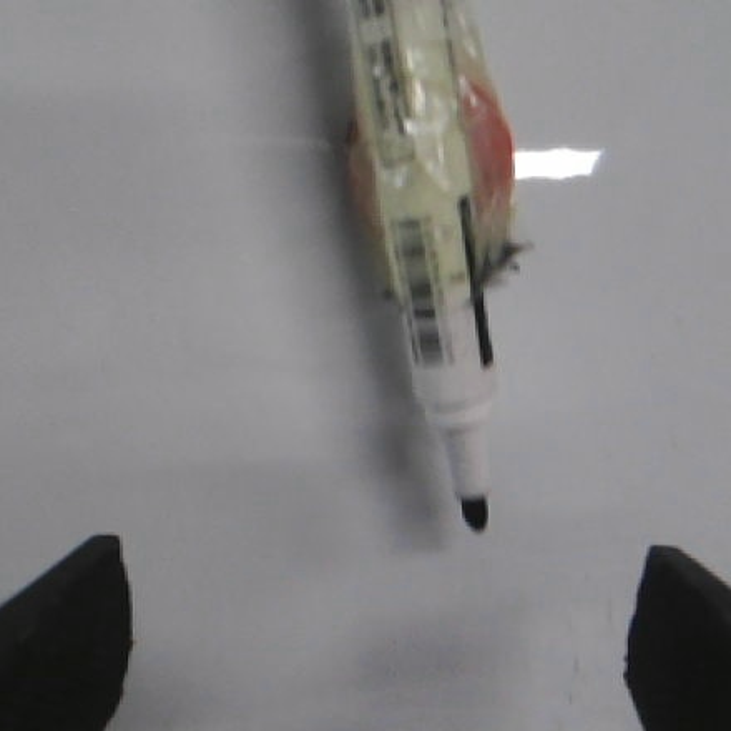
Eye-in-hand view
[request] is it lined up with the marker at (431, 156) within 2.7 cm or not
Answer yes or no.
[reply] No
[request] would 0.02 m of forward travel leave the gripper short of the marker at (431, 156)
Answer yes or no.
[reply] Yes
